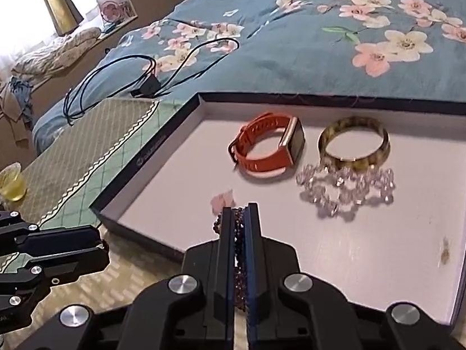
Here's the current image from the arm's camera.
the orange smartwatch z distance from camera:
291 mm
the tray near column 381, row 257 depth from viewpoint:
200 mm
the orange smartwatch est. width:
70 mm
